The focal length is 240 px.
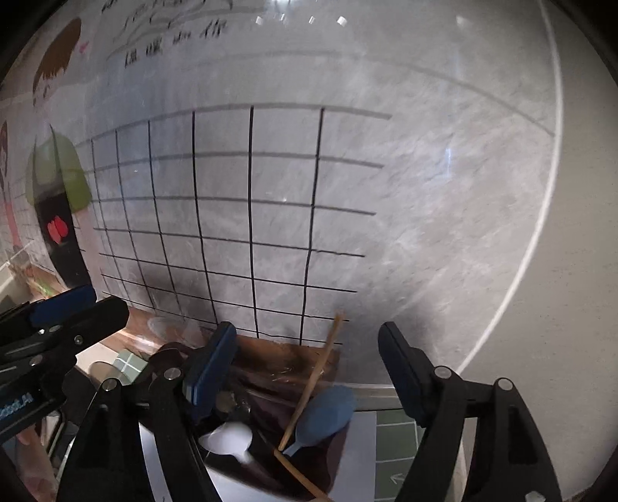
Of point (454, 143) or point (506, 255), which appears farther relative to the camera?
point (506, 255)

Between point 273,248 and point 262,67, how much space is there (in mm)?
120

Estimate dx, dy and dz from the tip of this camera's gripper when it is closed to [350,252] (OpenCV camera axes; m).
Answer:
(0.028, -0.043, 0.028)

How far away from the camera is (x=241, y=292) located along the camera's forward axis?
187 mm

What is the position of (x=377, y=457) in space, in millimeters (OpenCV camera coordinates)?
(79, 220, 192)

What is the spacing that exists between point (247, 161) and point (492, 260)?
19.2 centimetres

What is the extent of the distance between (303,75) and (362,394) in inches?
11.60

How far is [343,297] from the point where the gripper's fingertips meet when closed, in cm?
5.5

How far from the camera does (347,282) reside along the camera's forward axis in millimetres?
170

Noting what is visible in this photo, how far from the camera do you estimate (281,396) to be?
0.18 meters

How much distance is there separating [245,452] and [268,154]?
8.58 inches

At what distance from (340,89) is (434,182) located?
7.9 centimetres

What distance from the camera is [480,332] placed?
184 millimetres

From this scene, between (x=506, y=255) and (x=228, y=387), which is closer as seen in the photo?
(x=506, y=255)

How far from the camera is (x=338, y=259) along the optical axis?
161mm

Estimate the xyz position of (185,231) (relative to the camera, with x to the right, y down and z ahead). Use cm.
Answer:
(-9.3, -2.3, 16.3)

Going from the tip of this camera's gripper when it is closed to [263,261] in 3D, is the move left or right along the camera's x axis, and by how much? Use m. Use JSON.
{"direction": "left", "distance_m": 0.033}

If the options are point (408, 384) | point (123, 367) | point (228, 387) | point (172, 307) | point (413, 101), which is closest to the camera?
point (408, 384)

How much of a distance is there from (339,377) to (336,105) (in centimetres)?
24.3

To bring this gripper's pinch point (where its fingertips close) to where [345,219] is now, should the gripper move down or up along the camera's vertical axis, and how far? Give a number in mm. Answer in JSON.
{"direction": "up", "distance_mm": 63}

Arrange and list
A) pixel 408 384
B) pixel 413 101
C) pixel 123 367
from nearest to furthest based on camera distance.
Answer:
pixel 408 384 → pixel 413 101 → pixel 123 367

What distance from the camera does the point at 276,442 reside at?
6.90 inches

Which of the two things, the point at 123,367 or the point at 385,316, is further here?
the point at 123,367

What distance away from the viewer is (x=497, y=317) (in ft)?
0.56

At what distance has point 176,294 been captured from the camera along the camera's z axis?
0.20 m

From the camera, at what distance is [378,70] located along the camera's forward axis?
0.316 ft

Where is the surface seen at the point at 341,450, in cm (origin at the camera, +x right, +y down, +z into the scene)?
(2.5, 14.1, 13.6)
